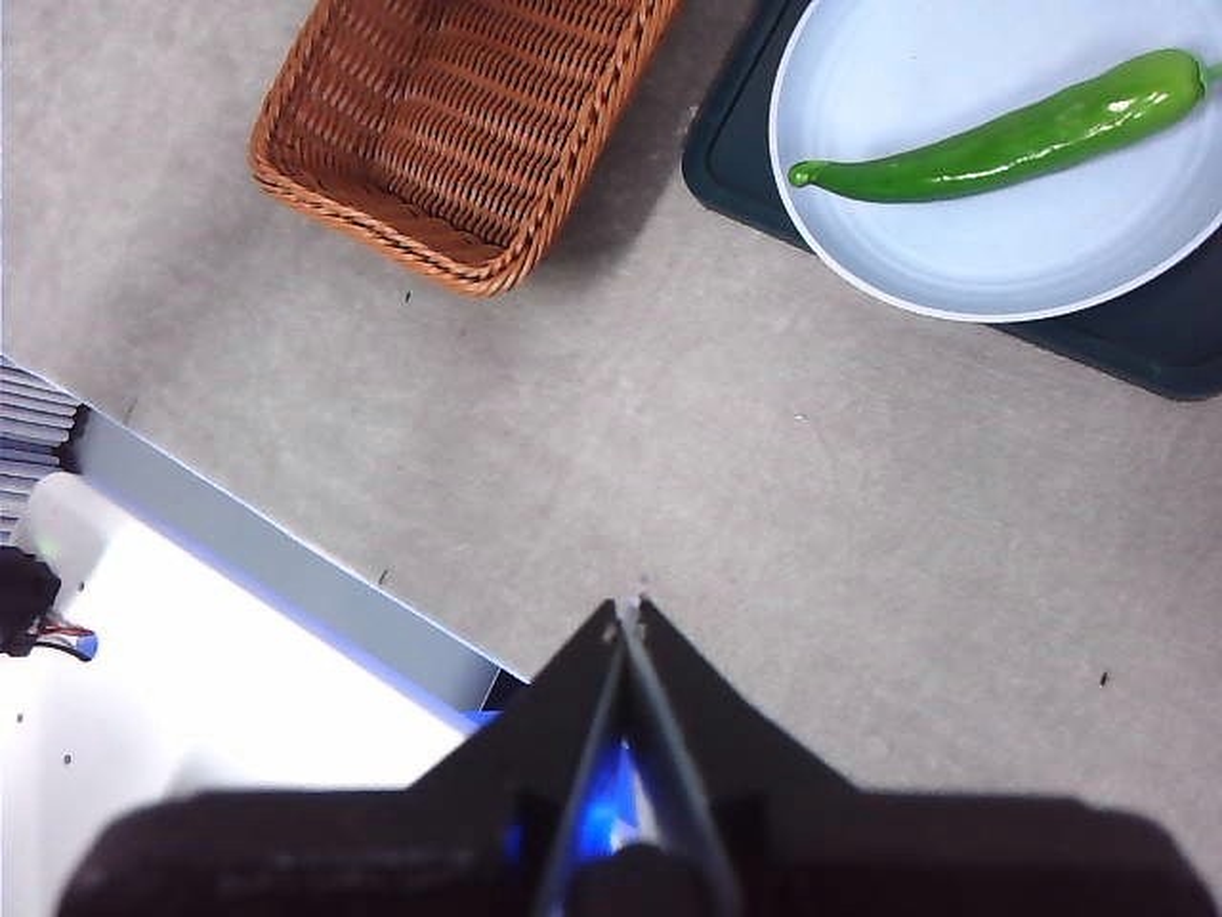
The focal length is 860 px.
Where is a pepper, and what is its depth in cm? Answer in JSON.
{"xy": [1003, 140], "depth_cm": 36.3}
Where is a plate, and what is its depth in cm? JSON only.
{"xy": [898, 251], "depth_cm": 39.4}
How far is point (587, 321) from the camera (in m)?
0.449
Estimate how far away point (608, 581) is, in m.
0.424
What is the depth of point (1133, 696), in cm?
34.2
